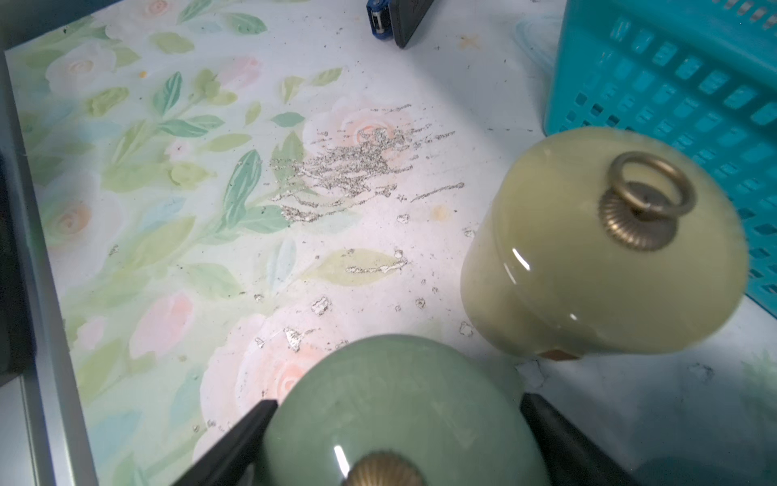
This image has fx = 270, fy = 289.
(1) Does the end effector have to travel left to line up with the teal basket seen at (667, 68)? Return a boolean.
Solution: false
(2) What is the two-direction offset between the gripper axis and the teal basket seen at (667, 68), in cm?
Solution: right by 13 centimetres and up by 10 centimetres
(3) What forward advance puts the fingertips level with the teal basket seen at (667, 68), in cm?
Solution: around 9 centimetres
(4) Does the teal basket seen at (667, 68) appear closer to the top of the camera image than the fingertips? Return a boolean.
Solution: true
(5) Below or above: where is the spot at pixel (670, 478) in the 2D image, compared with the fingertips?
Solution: below
